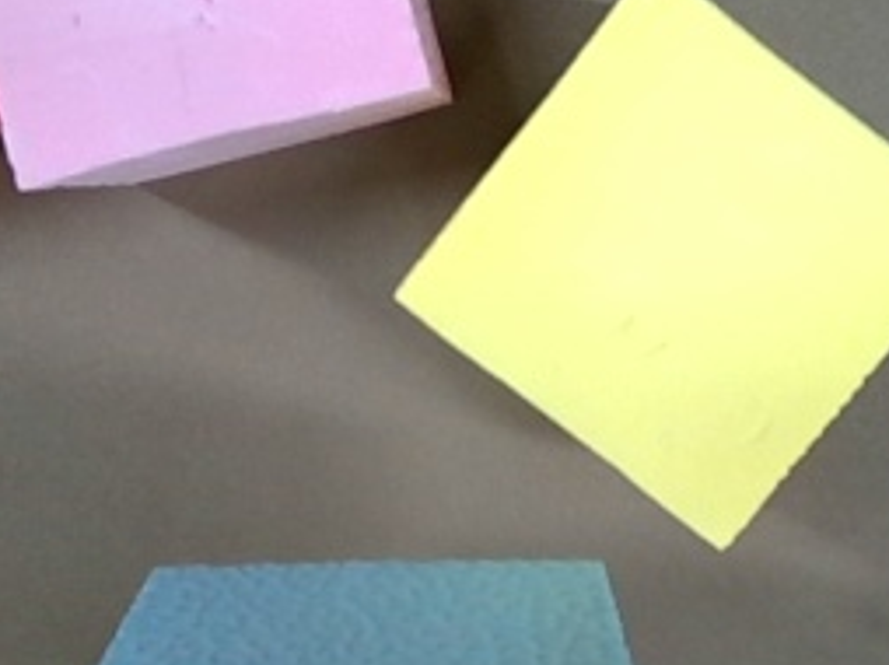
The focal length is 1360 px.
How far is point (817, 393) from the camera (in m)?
0.195
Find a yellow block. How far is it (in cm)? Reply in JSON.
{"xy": [698, 250], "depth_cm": 19.3}
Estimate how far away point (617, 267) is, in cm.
19.4
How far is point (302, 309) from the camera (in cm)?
25.9
